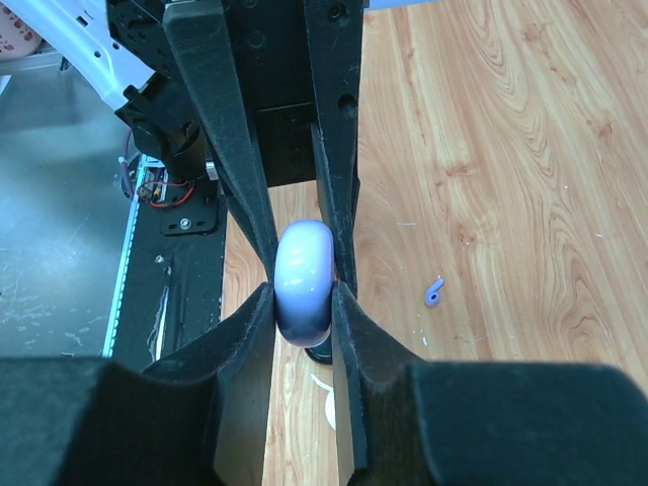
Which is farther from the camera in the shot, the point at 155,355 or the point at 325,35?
the point at 155,355

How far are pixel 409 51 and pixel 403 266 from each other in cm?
34.0

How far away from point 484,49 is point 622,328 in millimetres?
404

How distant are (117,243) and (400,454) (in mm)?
509

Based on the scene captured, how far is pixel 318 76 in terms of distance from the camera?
14.8cm

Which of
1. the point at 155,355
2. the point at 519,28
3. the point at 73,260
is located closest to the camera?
the point at 155,355

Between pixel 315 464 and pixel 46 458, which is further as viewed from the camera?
pixel 315 464

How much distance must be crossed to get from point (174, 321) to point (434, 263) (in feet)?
0.951

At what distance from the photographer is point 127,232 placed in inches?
19.22

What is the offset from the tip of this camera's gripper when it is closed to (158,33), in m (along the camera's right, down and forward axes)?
(-0.101, -0.156, 0.108)

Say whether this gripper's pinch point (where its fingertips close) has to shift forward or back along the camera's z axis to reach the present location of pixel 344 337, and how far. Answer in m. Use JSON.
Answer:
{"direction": "back", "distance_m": 0.055}

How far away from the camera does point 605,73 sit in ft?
1.667

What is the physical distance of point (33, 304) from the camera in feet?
1.505

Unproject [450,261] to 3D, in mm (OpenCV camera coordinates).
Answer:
(138, 23, 421)

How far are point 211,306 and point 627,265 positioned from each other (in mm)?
436

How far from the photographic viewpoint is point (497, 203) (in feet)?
1.460

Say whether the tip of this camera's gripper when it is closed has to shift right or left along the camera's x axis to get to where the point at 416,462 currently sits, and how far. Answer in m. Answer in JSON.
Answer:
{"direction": "right", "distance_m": 0.016}

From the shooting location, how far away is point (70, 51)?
1.139 ft

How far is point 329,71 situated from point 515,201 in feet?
1.203

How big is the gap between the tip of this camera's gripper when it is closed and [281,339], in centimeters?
27.3

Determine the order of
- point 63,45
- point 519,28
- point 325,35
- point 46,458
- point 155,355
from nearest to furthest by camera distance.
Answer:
point 46,458 < point 325,35 < point 63,45 < point 155,355 < point 519,28

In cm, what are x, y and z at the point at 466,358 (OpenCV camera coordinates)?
(13.9, 11.4, 37.7)

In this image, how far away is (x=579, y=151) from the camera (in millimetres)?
462

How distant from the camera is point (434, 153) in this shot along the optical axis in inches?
19.13

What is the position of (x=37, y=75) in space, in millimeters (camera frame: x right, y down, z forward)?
(-476, -278, 655)

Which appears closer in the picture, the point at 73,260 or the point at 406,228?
the point at 406,228

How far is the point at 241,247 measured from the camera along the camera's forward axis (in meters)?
0.461
